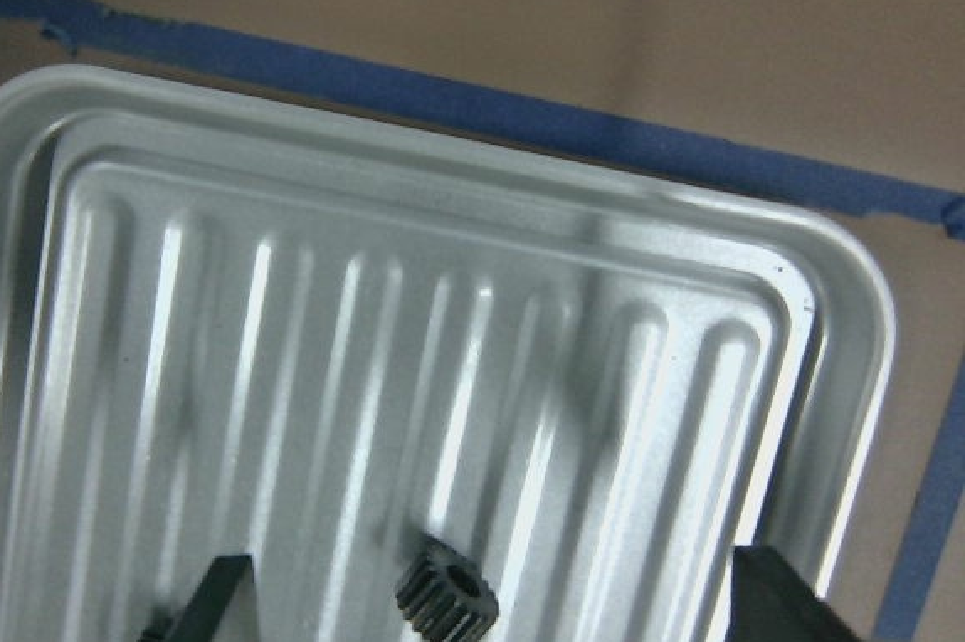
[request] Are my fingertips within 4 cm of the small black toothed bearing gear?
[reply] Yes
